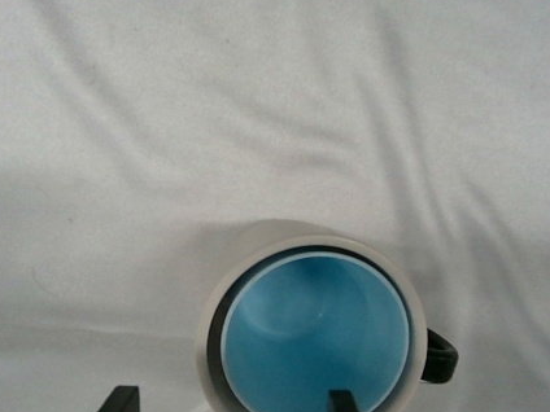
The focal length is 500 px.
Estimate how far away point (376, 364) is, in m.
0.225
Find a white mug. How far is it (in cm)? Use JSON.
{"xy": [234, 410], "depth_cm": 19.4}
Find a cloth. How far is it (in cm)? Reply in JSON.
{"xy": [104, 113], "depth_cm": 25.8}
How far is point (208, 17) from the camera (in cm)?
25.7
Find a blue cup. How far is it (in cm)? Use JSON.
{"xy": [321, 334], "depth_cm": 26.2}
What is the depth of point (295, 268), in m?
0.266
